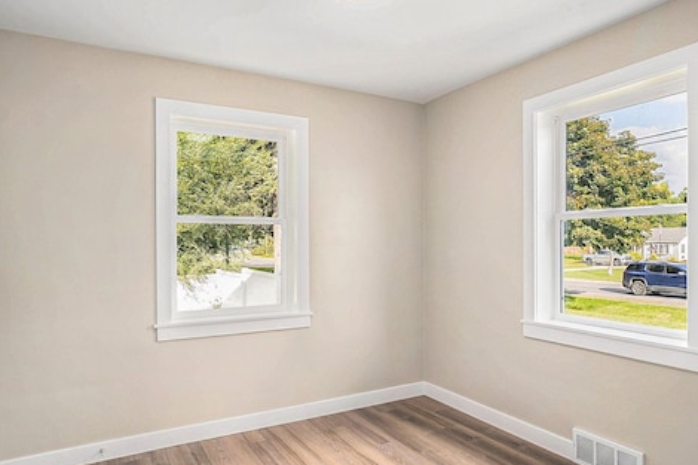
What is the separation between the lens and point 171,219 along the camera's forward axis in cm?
327

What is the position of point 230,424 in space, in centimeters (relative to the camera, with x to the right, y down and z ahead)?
(-84, 136, 342)

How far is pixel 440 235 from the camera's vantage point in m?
4.17

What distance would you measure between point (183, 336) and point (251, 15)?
2.07m

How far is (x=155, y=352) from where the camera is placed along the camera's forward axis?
3.19m

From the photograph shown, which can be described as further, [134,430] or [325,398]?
[325,398]

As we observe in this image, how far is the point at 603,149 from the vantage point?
302cm

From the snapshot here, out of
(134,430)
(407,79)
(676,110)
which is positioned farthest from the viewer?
(407,79)

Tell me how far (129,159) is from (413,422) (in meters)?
2.75

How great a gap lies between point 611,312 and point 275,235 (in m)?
2.37

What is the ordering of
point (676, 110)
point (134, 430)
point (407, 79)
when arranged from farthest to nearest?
point (407, 79) > point (134, 430) > point (676, 110)

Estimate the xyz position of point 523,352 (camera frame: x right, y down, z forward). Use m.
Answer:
(1.21, 0.84, 3.36)

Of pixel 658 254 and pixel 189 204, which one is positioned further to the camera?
pixel 189 204

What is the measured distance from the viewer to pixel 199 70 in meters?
3.38

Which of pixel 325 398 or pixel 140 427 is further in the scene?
pixel 325 398

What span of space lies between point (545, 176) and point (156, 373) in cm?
293

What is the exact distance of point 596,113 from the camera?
3036 millimetres

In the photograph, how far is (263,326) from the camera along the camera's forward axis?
3589 mm

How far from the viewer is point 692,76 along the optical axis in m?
2.43

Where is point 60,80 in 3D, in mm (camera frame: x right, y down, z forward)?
(-1742, -913, 2938)

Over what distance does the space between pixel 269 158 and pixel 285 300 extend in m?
1.12

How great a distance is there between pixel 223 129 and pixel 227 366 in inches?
67.4

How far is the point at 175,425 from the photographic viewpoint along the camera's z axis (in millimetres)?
3237
